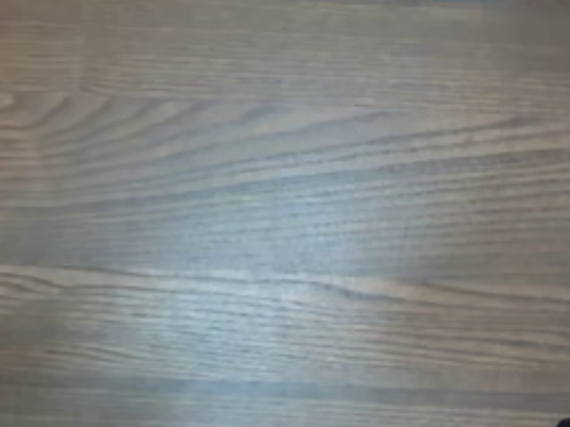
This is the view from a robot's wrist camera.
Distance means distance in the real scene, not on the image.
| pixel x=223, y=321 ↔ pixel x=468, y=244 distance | 7 in |
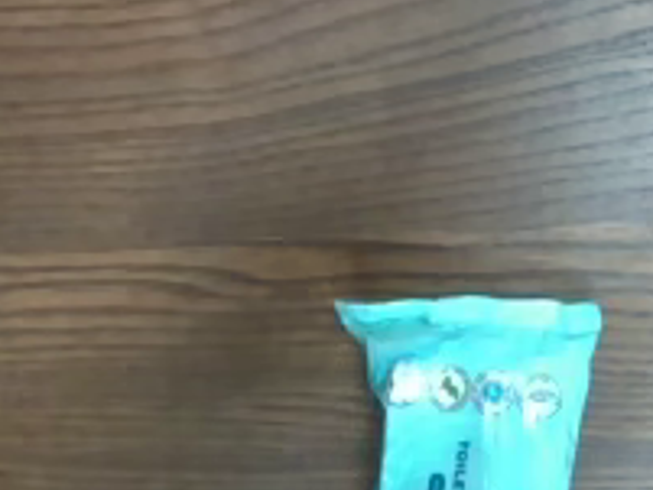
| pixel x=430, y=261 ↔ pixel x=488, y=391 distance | 2 in |
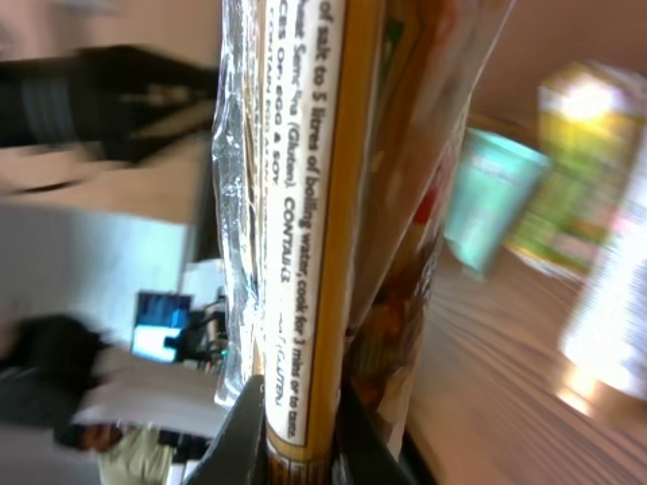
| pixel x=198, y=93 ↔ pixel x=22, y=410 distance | 13 in |
